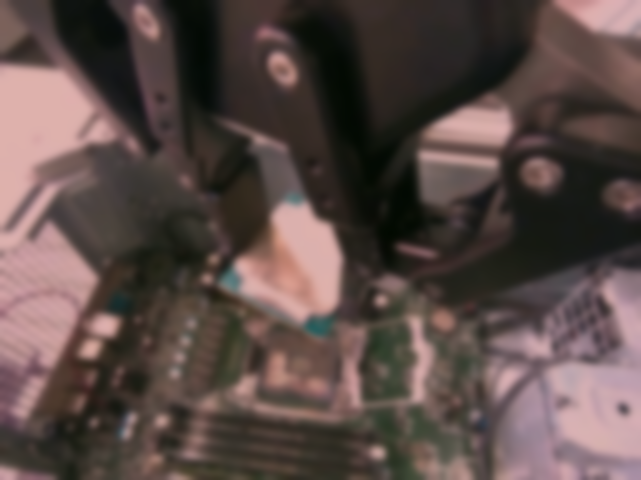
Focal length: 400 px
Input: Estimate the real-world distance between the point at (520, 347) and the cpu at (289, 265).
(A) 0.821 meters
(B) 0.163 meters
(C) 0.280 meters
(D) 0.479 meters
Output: (C) 0.280 meters
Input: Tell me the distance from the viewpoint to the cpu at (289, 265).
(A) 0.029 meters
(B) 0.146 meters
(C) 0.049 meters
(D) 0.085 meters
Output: (B) 0.146 meters
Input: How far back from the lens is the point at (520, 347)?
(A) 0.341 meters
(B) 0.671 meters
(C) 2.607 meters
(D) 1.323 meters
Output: (A) 0.341 meters
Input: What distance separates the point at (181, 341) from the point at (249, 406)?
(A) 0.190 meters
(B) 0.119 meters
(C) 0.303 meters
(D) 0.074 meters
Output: (D) 0.074 meters
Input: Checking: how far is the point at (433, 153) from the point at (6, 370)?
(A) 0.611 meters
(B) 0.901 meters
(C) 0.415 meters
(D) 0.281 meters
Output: (D) 0.281 meters
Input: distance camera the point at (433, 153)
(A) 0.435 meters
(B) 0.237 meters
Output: (B) 0.237 meters
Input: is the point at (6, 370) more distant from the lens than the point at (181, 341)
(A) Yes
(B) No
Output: (B) No
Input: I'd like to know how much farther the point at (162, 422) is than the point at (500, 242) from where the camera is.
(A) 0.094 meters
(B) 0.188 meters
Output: (B) 0.188 meters
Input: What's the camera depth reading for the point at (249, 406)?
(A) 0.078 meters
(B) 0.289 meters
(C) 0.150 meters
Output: (B) 0.289 meters
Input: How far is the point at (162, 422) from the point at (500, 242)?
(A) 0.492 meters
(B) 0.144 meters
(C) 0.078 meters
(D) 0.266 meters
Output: (D) 0.266 meters
